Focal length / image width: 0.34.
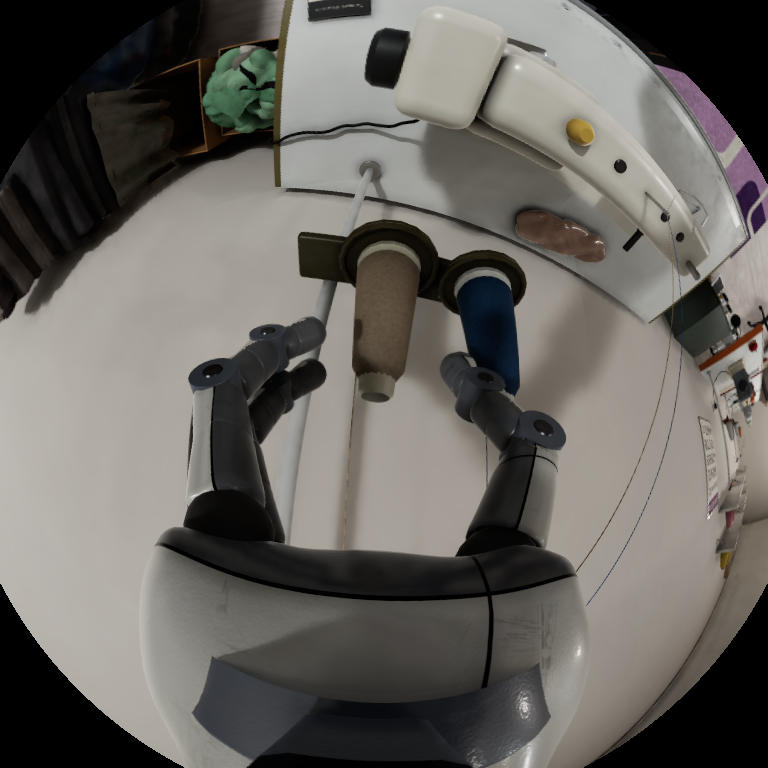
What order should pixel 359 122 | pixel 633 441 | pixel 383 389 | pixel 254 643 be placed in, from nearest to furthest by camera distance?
pixel 254 643 < pixel 383 389 < pixel 359 122 < pixel 633 441

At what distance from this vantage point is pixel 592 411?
35.1cm

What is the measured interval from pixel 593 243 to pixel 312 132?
597 mm

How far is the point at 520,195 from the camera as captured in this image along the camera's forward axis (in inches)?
14.32

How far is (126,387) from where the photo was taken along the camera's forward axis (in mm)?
218

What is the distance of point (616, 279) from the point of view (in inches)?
18.48

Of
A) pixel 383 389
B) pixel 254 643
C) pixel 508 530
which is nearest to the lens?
pixel 254 643

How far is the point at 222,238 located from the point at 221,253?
0.045m

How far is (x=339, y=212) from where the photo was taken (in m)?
0.409

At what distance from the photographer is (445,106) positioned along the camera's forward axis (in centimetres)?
11.5

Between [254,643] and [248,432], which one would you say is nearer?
[254,643]

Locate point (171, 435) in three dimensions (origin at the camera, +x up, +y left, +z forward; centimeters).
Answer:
(-5.7, 23.4, 21.7)

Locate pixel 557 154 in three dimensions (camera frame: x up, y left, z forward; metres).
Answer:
(0.209, -0.158, 0.132)

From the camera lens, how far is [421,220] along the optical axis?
0.446m

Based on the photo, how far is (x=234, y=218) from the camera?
1.187ft

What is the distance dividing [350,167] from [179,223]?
0.359 m

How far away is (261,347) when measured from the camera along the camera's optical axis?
0.088m

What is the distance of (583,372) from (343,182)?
574 millimetres

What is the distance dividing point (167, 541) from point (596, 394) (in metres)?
0.547

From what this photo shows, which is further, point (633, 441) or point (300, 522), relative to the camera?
point (633, 441)

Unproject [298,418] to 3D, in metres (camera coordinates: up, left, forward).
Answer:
(-0.024, 0.059, 0.173)

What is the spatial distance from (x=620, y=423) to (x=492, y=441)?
50.6 centimetres

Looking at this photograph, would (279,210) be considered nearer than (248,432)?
No
